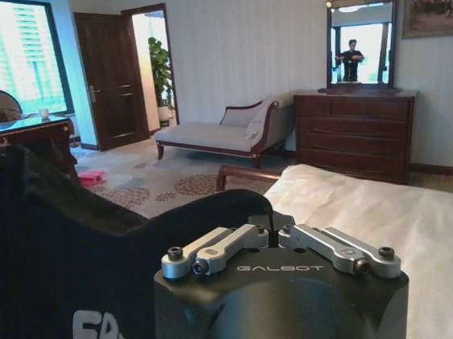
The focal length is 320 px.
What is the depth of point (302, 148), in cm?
345.4
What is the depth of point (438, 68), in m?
3.043
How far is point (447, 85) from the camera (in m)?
3.044
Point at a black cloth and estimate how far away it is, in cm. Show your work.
Location: (349, 63)
Endpoints: (350, 51), (350, 80)
Size in the image = 80 - 51 = 29 px
Real size ~ 31.4 cm
Distance = focal length * real size / size in the image = 320 * 31.4 / 29 = 346.5 cm
